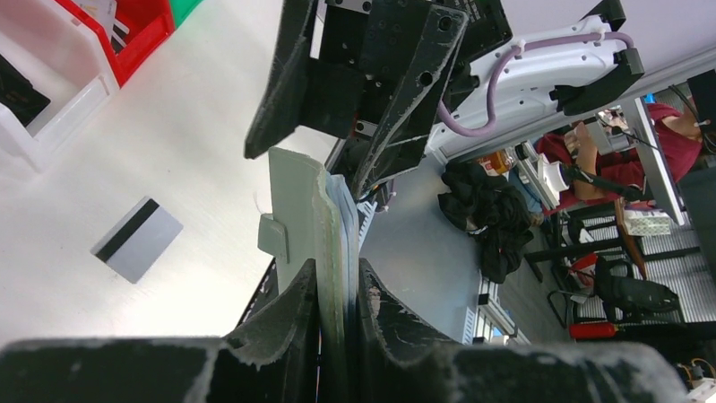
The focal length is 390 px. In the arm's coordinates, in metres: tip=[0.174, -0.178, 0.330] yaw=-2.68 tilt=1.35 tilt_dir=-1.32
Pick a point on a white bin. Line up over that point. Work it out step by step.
White bin: pixel (38, 37)
Going straight down, the gripper lands at: (111, 329)
Error right in the picture ~ -0.123 m
Error up in the picture ~ 0.259 m
Picture right, in the arm's axes = (cos(yaw), sin(yaw)) = (cos(-2.68), sin(-2.68)) = (-0.895, -0.445)
Picture up, in the arm's axes = (-sin(yaw), cos(yaw)) = (0.445, -0.895)
Move = error right * picture right + error up * picture up = -0.123 * (-0.895, -0.445) + 0.259 * (0.445, -0.895) = (0.225, -0.177) m
New position = tip + move = (0.174, -0.178) + (0.225, -0.177) = (0.399, -0.355) m
Distance to move = sqrt(0.225**2 + (-0.177)**2) = 0.286 m
Lined up before the move (within 0.02 m)? 0.286 >= 0.02, so no
